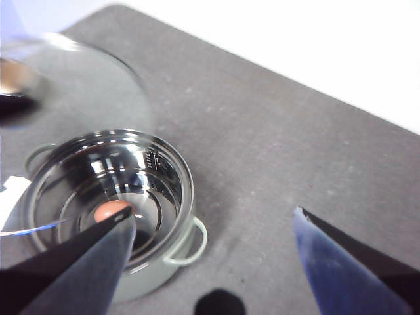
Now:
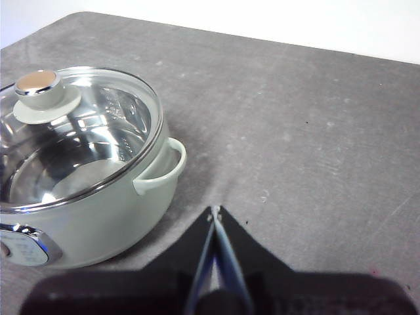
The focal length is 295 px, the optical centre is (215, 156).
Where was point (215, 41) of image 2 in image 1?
[244, 71]
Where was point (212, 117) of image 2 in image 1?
[229, 164]
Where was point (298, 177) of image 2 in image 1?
[292, 244]
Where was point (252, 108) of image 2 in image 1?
[266, 161]
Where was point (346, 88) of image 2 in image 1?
[354, 154]
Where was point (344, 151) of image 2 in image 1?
[336, 224]
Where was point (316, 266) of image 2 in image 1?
out of view
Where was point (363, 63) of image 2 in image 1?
[376, 127]
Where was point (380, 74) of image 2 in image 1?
[388, 143]
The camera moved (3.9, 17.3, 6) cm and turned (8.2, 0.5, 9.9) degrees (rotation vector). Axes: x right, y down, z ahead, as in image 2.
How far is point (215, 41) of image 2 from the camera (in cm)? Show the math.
In image 1: (244, 71)
Lens distortion: small
With the camera's turn undone = (244, 71) rotated by (-8.2, -0.5, -9.9) degrees = (230, 112)
Shift in y = 112 - 41 = 71 px
Pixels from centre = 112 - 156 = -44 px
Depth = (focal length * move down - pixels from centre * move ahead) / shift = (295 * 17.3 - (-44) * 6) / 71 = (5103.5 - (-264)) / 71 = 5367.5 / 71 = 75.6 cm
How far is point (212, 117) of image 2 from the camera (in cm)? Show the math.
In image 1: (229, 164)
Lens distortion: small
With the camera's turn undone = (229, 164) rotated by (-8.2, -0.5, -9.9) degrees = (231, 204)
Shift in y = 204 - 117 = 87 px
Pixels from centre = 204 - 156 = 48 px
Depth = (focal length * move down - pixels from centre * move ahead) / shift = (295 * 17.3 - 48 * 6) / 87 = (5103.5 - 288) / 87 = 4815.5 / 87 = 55.4 cm
